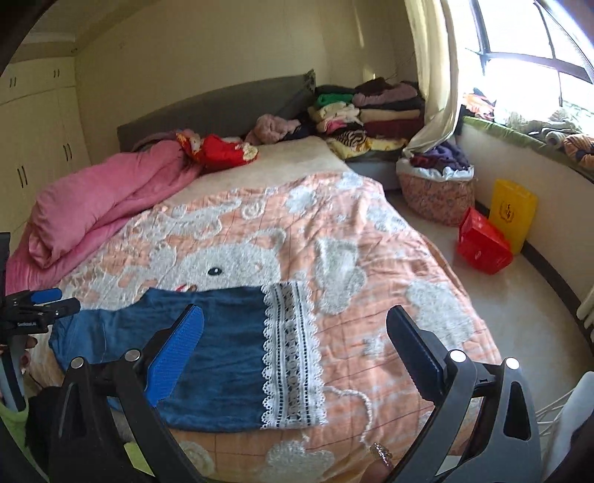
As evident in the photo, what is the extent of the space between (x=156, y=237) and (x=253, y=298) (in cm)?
43.2

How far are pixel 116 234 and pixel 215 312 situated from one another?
2.166 feet

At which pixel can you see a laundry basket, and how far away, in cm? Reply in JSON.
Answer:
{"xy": [434, 190], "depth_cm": 116.6}

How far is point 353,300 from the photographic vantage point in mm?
319

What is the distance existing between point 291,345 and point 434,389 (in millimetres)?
220

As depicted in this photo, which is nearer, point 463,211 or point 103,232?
point 103,232

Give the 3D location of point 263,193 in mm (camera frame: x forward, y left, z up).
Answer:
(734, 104, 168)

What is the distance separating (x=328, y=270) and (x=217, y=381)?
0.795 ft

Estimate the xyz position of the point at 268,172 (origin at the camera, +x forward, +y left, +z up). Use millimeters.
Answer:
(951, 111, 310)

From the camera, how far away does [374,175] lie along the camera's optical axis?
61.44 inches

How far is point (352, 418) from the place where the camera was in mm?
187

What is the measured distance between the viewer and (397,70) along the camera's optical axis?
1.759m

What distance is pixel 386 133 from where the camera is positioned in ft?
4.858

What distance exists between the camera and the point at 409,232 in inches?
17.07

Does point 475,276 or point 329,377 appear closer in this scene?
point 329,377

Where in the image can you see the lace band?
[290,353]

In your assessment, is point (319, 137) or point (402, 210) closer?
point (402, 210)

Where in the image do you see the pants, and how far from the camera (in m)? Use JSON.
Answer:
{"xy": [208, 342], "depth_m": 0.279}

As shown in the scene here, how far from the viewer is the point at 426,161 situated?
120.3 cm

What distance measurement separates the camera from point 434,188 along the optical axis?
116.1cm
